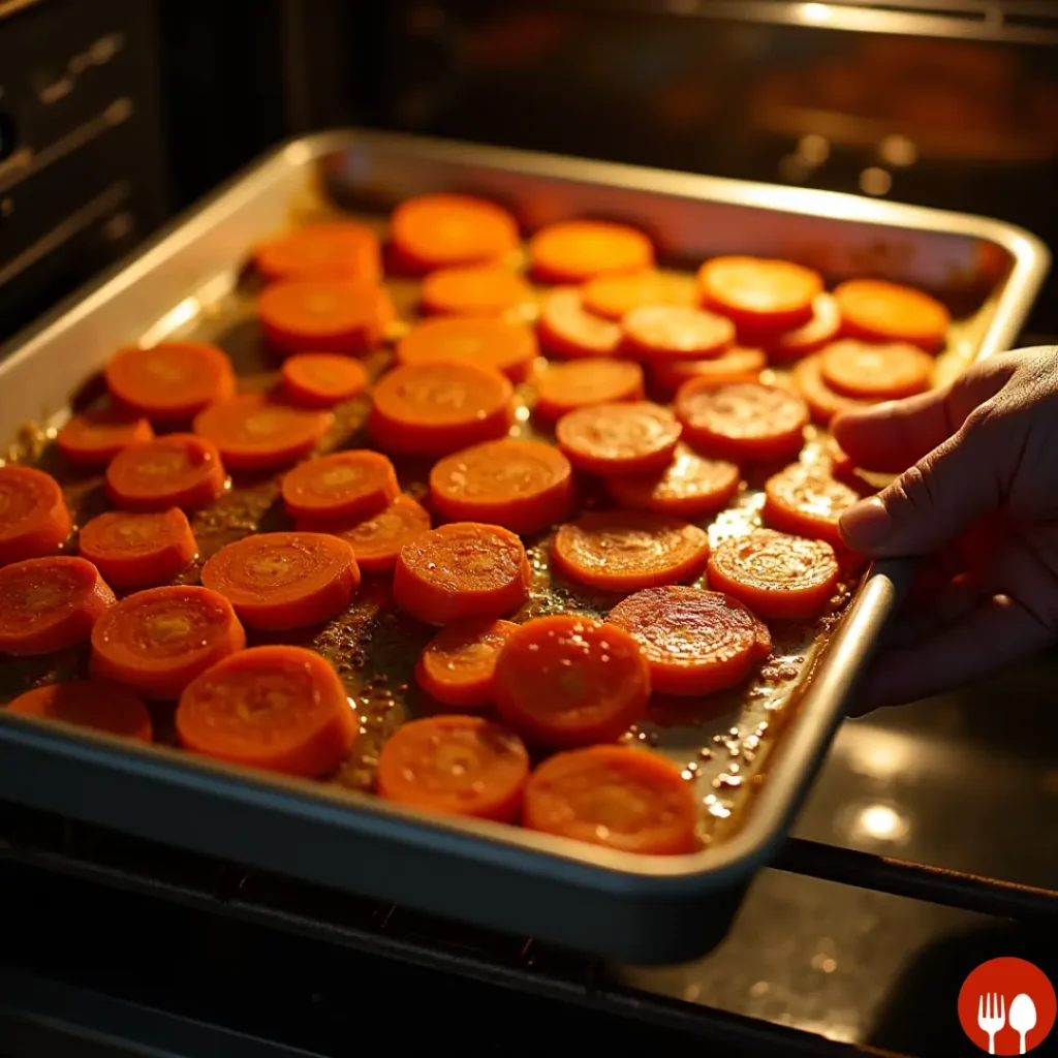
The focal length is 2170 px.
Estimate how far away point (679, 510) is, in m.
0.58
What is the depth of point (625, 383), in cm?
62.8
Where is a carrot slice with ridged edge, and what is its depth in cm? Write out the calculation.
Position in the image: (269, 713)
Edges: (178, 705), (358, 721)
Apparent size = √((358 - 178)² + (721 - 705)²) = 181 px
Real size ≈ 4.1 cm
Depth = focal length · real size / apparent size = 2170 · 4.1 / 181 = 49.2 cm
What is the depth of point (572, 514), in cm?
58.5
